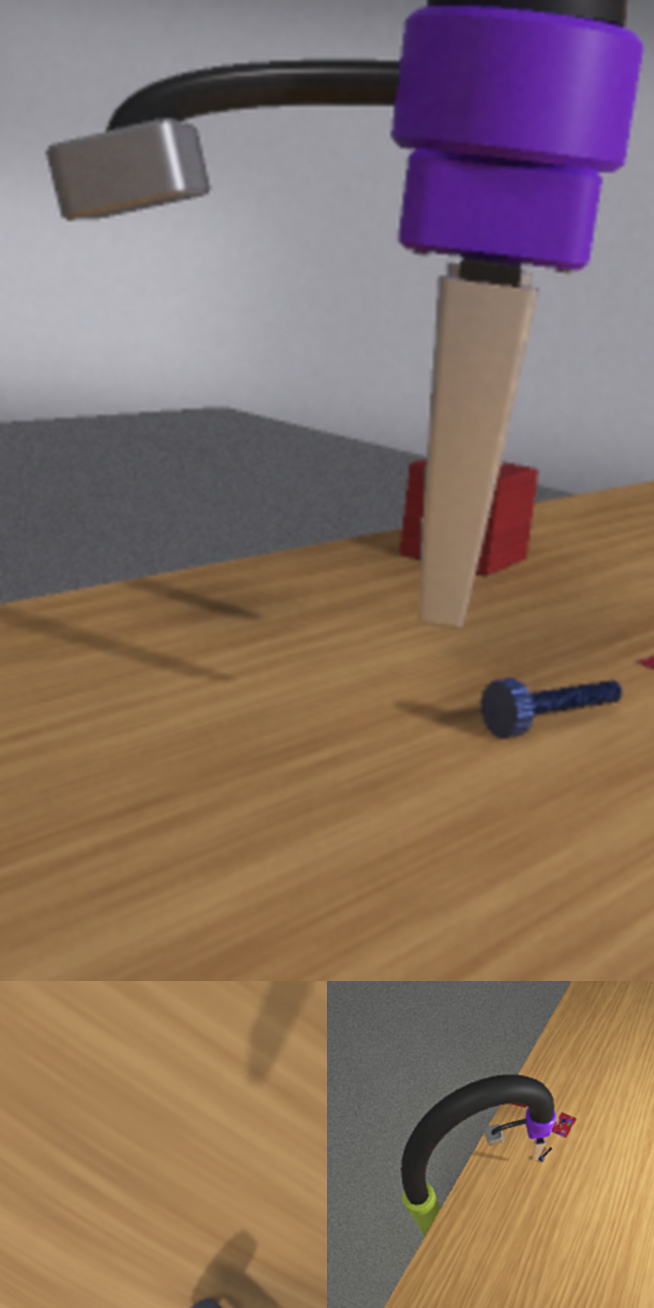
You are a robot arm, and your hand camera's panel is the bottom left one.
Q: Under 43 centimeters from the camera, the spot at pixel 74,1275?
a: Yes b: No
A: a: Yes
Q: depth check: the spot at pixel 238,1020 beyond the spot at pixel 275,1277?
a: Yes b: No
A: b: No
Q: How much distance separates the camera from the spot at pixel 84,991?
a: 9.4 centimeters b: 15.2 centimeters
A: b: 15.2 centimeters
Q: Give the 3D distance separating the spot at pixel 84,991 and the spot at pixel 74,1275.
a: 45.2 centimeters b: 22.5 centimeters c: 11.2 centimeters d: 5.6 centimeters
A: c: 11.2 centimeters
Q: Let me check the distance from the spot at pixel 238,1020 to the spot at pixel 275,1277.
a: 18.3 centimeters b: 10.0 centimeters
A: b: 10.0 centimeters
